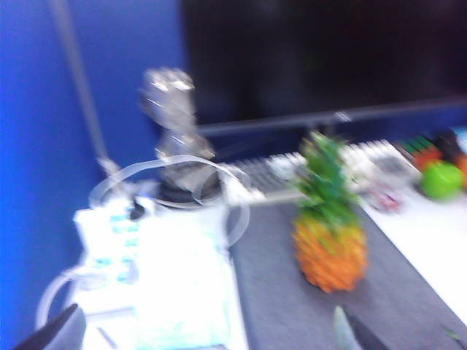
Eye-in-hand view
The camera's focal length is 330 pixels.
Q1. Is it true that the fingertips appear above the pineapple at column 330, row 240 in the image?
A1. No.

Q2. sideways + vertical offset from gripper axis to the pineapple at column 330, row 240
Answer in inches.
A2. Go 4.9 in to the right and 8.1 in down.

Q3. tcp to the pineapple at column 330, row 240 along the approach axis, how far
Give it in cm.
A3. About 27.8 cm along the axis.

